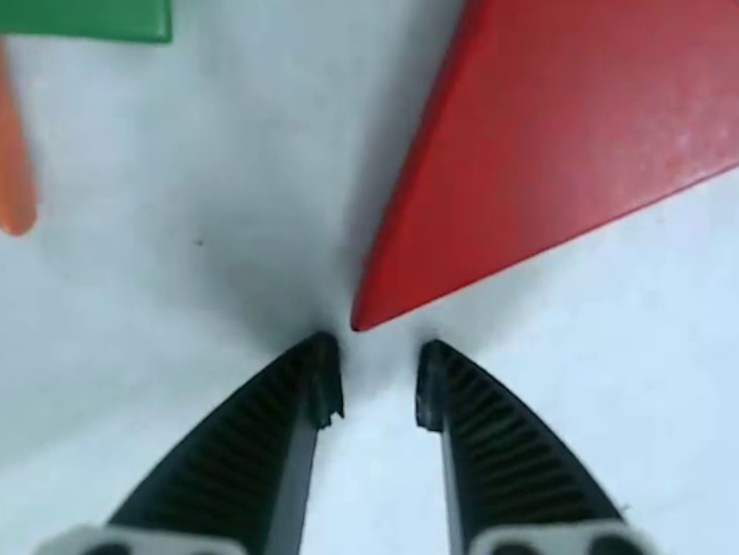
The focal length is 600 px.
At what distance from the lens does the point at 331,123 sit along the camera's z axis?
0.10m

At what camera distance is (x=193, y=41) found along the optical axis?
0.325ft

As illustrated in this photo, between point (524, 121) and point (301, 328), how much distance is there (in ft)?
0.19

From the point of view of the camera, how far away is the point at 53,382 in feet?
0.42

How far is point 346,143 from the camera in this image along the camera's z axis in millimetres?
105

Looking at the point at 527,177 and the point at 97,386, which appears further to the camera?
the point at 97,386

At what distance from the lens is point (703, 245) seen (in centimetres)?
11.4

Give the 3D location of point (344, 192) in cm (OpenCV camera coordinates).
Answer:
(-0.4, -1.5, 10.9)

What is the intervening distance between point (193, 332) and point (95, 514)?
57mm

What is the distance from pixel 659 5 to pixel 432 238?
1.91 inches

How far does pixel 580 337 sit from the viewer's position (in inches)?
4.86

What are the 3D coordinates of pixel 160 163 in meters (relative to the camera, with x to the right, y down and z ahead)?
(-0.036, -0.020, 0.107)

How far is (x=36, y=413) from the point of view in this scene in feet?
0.43

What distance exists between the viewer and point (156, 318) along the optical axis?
0.397ft

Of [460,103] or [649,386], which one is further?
[649,386]

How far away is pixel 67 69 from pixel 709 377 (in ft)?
0.45
